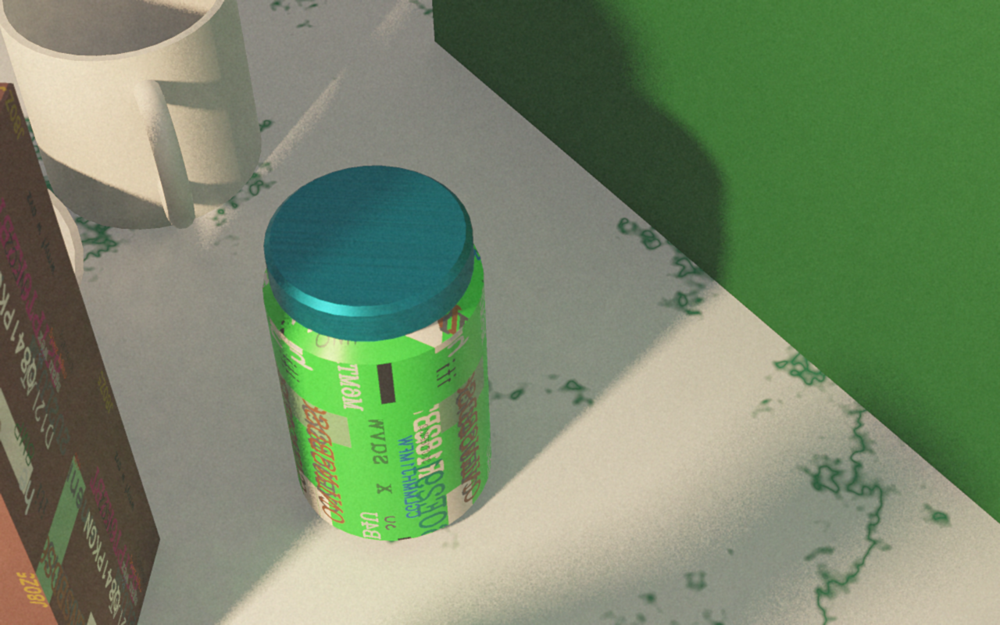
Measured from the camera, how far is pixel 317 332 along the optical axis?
0.46 m

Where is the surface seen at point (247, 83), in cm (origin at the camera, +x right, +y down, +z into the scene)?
(-10.0, -9.0, 63.9)

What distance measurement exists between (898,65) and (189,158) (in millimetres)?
280

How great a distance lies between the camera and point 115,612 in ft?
1.63

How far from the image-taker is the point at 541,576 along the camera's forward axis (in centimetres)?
53.1

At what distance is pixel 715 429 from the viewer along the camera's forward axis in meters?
0.57

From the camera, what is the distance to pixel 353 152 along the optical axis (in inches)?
26.29

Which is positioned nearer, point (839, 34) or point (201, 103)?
point (839, 34)

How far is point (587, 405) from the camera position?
0.58 metres

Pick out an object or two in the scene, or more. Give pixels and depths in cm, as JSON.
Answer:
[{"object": "jar", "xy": [380, 349], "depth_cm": 46.6}]

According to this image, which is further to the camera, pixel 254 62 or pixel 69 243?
pixel 254 62

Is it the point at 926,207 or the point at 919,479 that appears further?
the point at 919,479

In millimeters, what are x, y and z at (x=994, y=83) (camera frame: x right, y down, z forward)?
(136, -63, 445)

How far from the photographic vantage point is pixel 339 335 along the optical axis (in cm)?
46.2

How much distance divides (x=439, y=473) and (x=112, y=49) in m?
0.27

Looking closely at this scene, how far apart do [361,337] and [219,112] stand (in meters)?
0.19

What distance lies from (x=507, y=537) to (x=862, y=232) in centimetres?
15.5

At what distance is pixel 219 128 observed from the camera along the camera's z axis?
0.62 m
